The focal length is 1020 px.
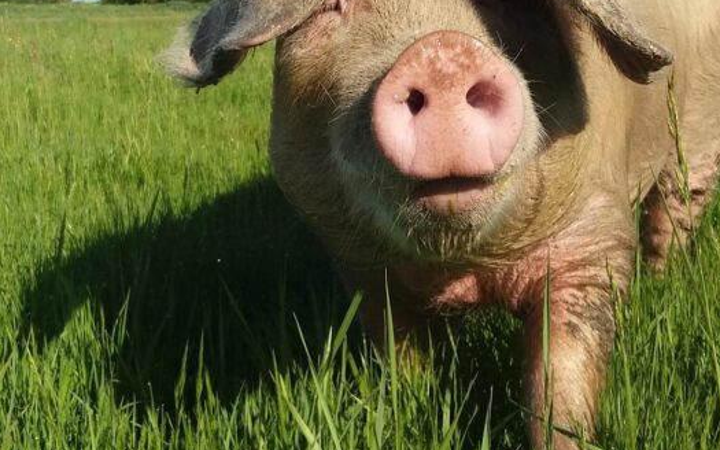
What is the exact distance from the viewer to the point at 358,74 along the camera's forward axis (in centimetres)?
215

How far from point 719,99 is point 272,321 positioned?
2.23m

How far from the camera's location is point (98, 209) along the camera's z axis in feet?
14.3

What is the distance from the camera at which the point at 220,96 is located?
741 cm

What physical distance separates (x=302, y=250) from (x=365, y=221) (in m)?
1.85

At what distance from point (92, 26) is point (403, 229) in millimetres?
15205

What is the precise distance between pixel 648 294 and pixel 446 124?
1518mm

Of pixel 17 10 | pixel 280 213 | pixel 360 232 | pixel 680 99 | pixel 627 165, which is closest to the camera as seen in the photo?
pixel 360 232

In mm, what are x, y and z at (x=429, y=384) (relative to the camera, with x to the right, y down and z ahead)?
(181, 410, 2665)

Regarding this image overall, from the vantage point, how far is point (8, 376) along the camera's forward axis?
8.97 feet

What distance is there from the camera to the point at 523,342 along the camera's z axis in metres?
2.72

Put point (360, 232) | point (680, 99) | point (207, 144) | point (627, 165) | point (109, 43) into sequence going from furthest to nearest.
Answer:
point (109, 43), point (207, 144), point (680, 99), point (627, 165), point (360, 232)

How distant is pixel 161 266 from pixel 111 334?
713 mm

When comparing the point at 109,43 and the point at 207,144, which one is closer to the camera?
the point at 207,144

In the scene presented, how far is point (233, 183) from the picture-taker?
518 cm

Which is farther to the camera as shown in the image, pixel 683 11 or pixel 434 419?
pixel 683 11

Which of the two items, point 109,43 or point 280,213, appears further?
point 109,43

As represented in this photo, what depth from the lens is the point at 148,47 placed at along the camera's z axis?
36.8 ft

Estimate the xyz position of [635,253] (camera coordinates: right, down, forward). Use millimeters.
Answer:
(822, 82, 3042)

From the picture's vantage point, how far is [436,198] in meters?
2.11

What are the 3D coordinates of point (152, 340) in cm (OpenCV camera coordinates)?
(-61, 34, 304)

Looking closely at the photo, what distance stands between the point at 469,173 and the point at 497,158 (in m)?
0.06

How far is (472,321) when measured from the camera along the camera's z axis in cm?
347
